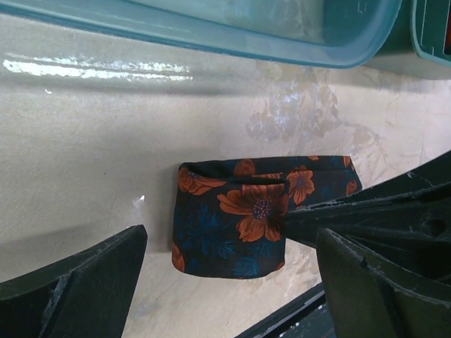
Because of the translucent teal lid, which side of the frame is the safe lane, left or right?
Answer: Left
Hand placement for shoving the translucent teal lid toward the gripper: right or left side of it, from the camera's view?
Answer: Right
